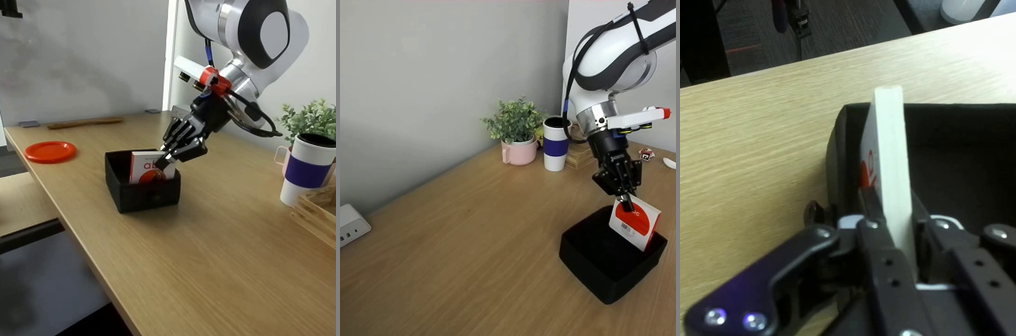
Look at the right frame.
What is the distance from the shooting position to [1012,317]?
3.03 inches

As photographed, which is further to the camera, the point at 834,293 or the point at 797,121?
the point at 797,121

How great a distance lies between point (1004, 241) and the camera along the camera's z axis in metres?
0.119

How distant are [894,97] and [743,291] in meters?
0.101

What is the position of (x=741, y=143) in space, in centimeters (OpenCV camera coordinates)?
(-8.5, -2.0, 26.7)

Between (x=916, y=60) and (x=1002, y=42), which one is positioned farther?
(x=1002, y=42)

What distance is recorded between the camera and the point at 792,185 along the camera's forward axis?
0.260 m

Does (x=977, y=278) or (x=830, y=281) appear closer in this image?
(x=977, y=278)

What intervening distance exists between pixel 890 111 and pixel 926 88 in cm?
18.0

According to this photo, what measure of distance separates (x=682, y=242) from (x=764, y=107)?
0.405 ft

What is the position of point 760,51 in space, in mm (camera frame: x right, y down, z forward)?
(-311, -414, 1203)

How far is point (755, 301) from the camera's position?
87 mm

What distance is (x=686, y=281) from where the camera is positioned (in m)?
0.222

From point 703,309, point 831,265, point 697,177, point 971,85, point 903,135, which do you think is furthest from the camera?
point 971,85

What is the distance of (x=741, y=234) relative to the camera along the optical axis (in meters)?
0.239

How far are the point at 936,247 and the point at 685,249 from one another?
183mm

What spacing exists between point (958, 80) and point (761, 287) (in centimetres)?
28.8

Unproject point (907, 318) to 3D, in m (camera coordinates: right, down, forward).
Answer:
(0.013, 0.033, 0.075)

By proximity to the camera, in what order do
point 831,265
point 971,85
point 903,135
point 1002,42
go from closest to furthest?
point 831,265
point 903,135
point 971,85
point 1002,42

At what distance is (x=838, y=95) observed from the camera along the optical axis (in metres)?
0.299

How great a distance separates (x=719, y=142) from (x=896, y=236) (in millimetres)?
178

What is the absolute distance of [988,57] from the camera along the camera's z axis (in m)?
0.342

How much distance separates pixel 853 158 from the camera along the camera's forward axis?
9.99 inches
